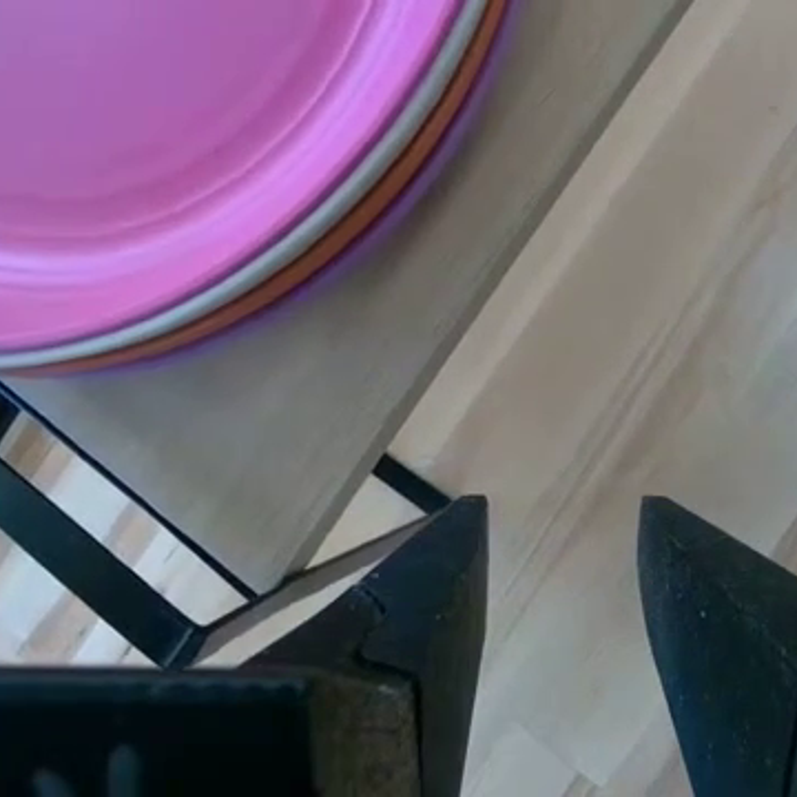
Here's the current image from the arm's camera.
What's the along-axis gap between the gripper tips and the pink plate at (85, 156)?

2.2 in

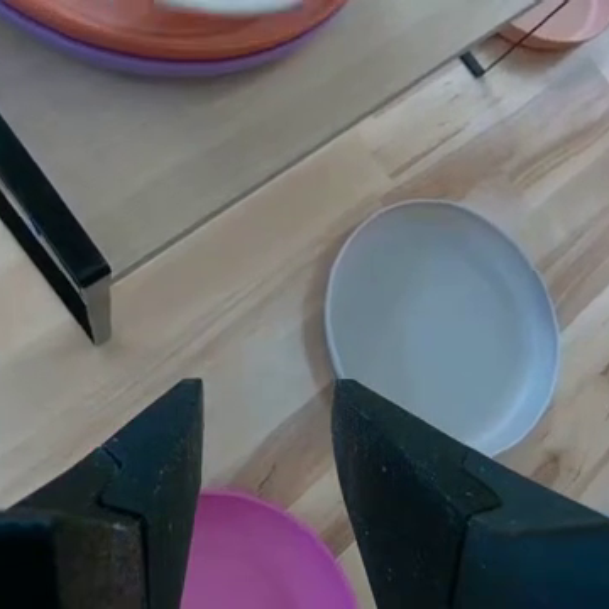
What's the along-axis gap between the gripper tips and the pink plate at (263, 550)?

6.4 in

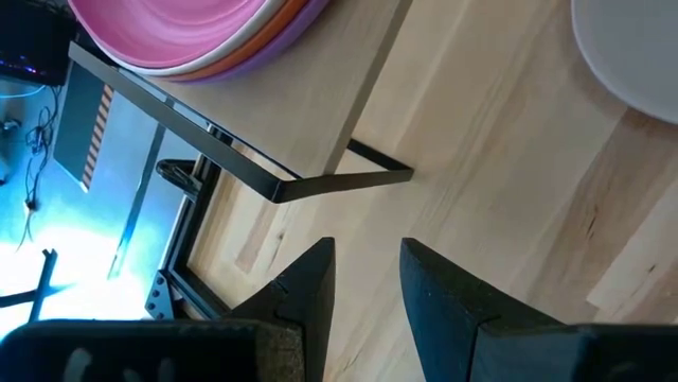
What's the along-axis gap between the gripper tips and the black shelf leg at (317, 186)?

2.4 in

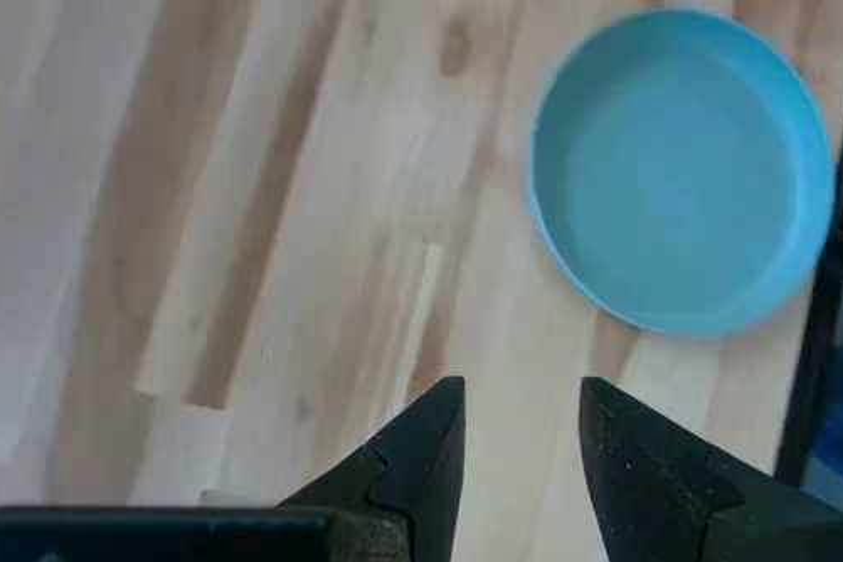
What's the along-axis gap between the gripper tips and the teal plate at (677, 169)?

9.3 in

